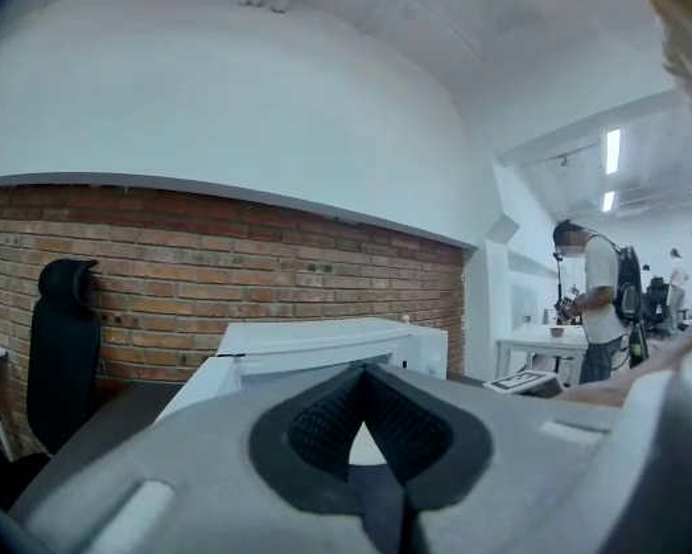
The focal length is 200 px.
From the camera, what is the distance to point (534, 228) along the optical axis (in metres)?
2.042

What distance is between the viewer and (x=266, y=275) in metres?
0.752

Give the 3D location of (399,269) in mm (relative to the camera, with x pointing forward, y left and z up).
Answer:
(1046, -287, 42)

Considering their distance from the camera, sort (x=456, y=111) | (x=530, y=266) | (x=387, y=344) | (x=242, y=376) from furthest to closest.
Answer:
(x=530, y=266) → (x=456, y=111) → (x=387, y=344) → (x=242, y=376)

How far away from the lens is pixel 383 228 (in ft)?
3.345

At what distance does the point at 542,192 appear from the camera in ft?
9.010

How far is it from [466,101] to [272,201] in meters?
2.041

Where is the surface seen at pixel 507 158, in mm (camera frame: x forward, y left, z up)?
(1149, -1277, 960)

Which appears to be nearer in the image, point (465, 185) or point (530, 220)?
point (465, 185)

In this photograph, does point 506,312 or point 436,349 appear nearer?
point 436,349

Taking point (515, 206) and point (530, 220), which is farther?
point (530, 220)

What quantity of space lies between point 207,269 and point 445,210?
123.2 cm

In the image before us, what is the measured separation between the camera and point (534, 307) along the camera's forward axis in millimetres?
2091

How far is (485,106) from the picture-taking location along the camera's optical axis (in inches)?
45.35

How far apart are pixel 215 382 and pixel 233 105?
93.2 centimetres

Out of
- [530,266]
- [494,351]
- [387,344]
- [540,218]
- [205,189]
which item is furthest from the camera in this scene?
[540,218]

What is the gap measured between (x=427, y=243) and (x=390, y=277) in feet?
1.237

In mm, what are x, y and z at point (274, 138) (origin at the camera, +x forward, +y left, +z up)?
(657, 285, 528)

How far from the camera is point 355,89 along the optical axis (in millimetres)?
855

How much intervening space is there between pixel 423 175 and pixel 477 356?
1260 mm

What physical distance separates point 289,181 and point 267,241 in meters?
0.244

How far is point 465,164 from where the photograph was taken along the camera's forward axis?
4.189 feet

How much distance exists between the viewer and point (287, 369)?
0.935 ft
